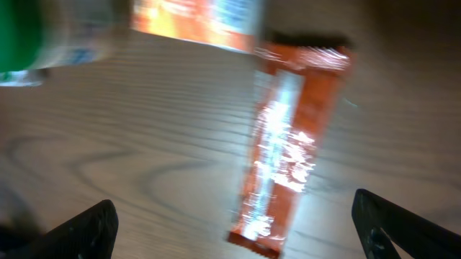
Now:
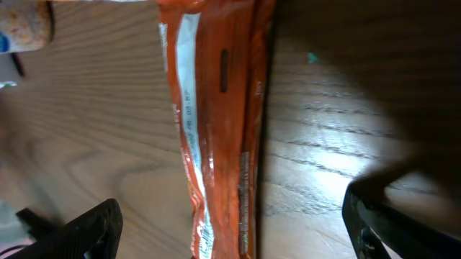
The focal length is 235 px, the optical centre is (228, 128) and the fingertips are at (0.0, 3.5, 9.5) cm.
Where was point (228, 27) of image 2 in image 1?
[325, 88]
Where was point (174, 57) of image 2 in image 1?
[274, 96]
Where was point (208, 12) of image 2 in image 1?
[311, 76]
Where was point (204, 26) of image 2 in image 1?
[308, 85]
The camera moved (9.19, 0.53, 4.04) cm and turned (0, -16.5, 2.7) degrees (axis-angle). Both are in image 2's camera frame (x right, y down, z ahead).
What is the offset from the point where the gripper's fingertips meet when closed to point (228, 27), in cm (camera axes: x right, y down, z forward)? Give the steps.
In image 1: (325, 88)
Lens distortion: small
Corrected for the turn = (325, 88) rotated by (0, 16.5, -2.7) degrees = (415, 73)
Disparity in x = 415 - 228 = 187 px
Pixels from centre = 415 - 228 = 187 px
Depth = (focal length * move right - pixels from centre * move ahead) / disparity = (235 * 9.19 - 187 * 4.04) / 187 = (2159.65 - 755.48) / 187 = 1404.17 / 187 = 7.5 cm
Right of the camera = (x - centre x) * depth / focal length = (228 - 228) * 7.5 / 235 = 0.0 cm
Down from the camera = (y - centre y) * depth / focal length = (27 - 128) * 7.5 / 235 = -3.2 cm
From the fingertips = (right, down, depth) - fingertips = (0.0, -3.2, 7.5) - (0.0, 3.5, 9.5) = (0.0, -6.7, -2.0) cm
If I closed now, would that point be between the fingertips? no
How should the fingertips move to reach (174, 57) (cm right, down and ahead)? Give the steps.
In image 1: (274, 96)
Lens distortion: small
Corrected for the turn = (274, 96) rotated by (0, 16.5, -2.7) degrees = (349, 89)
Disparity in x = 349 - 174 = 175 px
Pixels from centre = 349 - 228 = 121 px
Depth = (focal length * move right - pixels from centre * move ahead) / disparity = (235 * 9.19 - 121 * 4.04) / 175 = (2159.65 - 488.84) / 175 = 1670.81 / 175 = 9.5 cm
Right of the camera = (x - centre x) * depth / focal length = (174 - 228) * 9.5 / 235 = -2.2 cm
Down from the camera = (y - centre y) * depth / focal length = (57 - 128) * 9.5 / 235 = -2.9 cm
From the fingertips = (right, down, depth) - fingertips = (-2.2, -2.9, 9.5) - (0.0, 3.5, 9.5) = (-2.2, -6.4, 0.0) cm
If I closed now, would that point be between the fingertips? no
